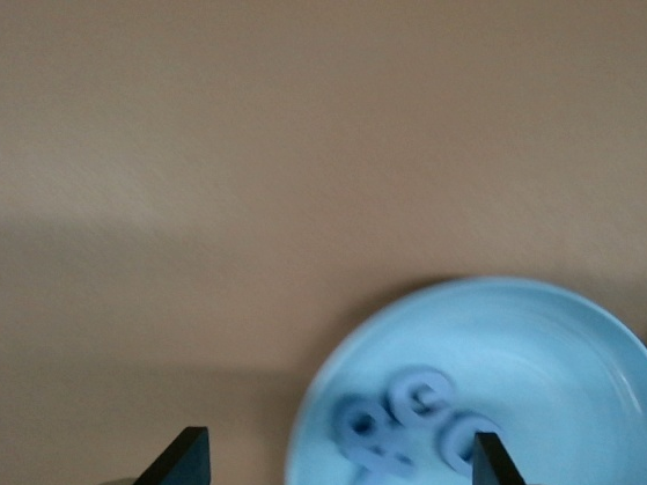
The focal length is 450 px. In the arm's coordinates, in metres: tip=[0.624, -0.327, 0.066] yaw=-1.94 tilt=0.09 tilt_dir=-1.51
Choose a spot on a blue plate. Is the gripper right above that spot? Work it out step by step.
Blue plate: at (598, 382)
Spot straight below the gripper: (340, 403)
Gap right in the image ≈ 0.135 m
Gap up in the image ≈ 0.004 m
Image right, in the arm's axes = (cos(yaw), sin(yaw)) = (cos(-1.94), sin(-1.94)) = (-0.361, -0.933)
Image up, in the arm's axes = (-sin(yaw), cos(yaw)) = (0.933, -0.361)
Move = gap right × image right + gap up × image up = 0.135 × (-0.361, -0.933) + 0.004 × (0.933, -0.361) = (-0.045, -0.127) m
Goal = tip + move = (0.624, -0.327) + (-0.045, -0.127) = (0.579, -0.454) m
Distance to move = √((-0.045)² + (-0.127)²) = 0.135 m
Lined up (within 0.02 m)? 0.135 ≥ 0.02, so no
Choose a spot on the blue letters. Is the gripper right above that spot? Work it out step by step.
Blue letters: at (397, 409)
Spot straight below the gripper: (340, 403)
Gap right in the image ≈ 0.029 m
Gap up in the image ≈ -0.005 m
Image right, in the arm's axes = (cos(yaw), sin(yaw)) = (cos(-1.94), sin(-1.94)) = (-0.361, -0.933)
Image up, in the arm's axes = (-sin(yaw), cos(yaw)) = (0.933, -0.361)
Move = gap right × image right + gap up × image up = 0.029 × (-0.361, -0.933) + (-0.005) × (0.933, -0.361) = (-0.015, -0.025) m
Goal = tip + move = (0.624, -0.327) + (-0.015, -0.025) = (0.609, -0.352) m
Distance to move = √((-0.015)² + (-0.025)²) = 0.029 m
Lined up (within 0.02 m)? 0.029 ≥ 0.02, so no
